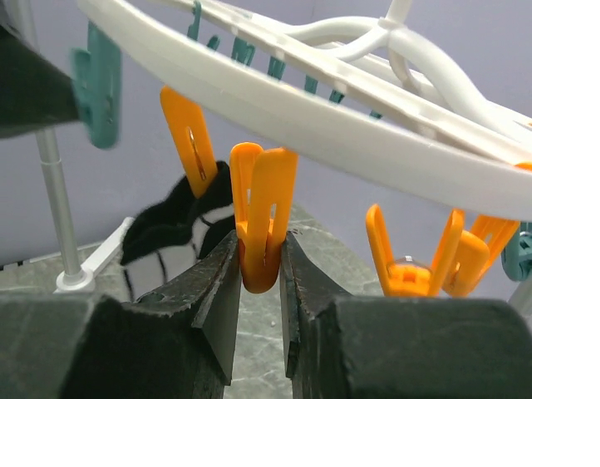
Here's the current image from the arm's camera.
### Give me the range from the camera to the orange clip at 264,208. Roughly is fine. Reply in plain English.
Somewhere near 11 centimeters.

